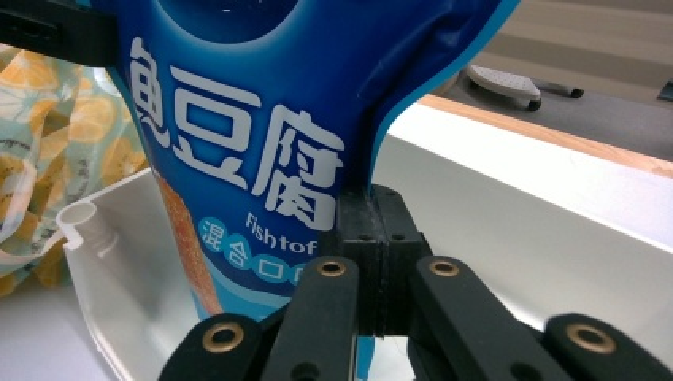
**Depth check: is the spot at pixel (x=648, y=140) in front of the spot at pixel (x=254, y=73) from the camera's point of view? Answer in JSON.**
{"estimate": false}

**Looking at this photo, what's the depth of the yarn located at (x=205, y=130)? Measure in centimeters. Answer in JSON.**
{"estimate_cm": null}

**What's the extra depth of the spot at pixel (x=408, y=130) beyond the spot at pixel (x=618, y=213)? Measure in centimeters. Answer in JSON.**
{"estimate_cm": 10.0}

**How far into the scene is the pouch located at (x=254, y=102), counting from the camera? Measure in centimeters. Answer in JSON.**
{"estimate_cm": 11.5}

